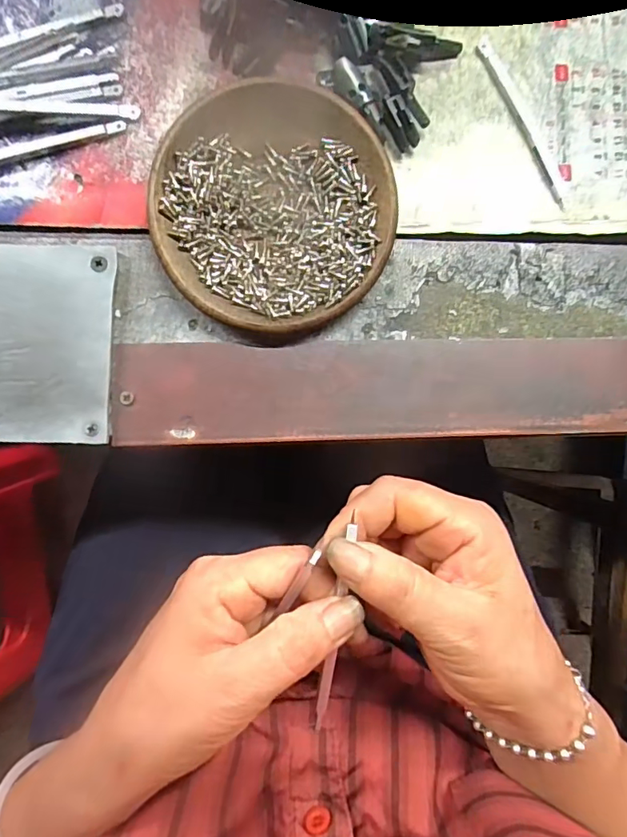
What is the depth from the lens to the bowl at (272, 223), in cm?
24.4
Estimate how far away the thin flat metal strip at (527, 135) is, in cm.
25.9
